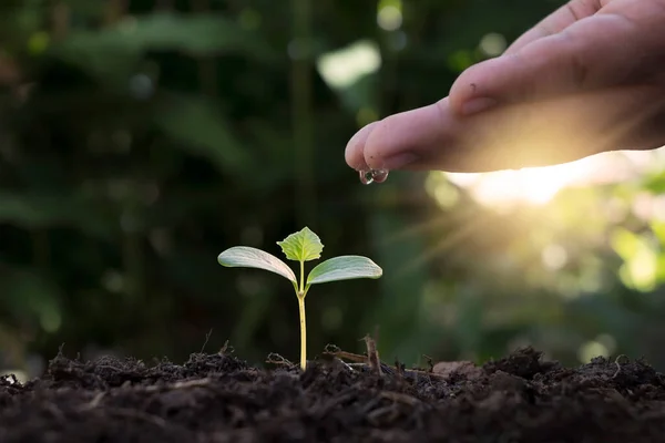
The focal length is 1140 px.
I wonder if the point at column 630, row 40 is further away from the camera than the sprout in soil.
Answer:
no
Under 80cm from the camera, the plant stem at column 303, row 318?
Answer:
yes
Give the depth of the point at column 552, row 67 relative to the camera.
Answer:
28.7cm
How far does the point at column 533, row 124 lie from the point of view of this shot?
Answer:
31.0cm
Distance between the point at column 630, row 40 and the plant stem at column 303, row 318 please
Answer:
12.1cm
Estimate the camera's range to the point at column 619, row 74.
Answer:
29.3cm
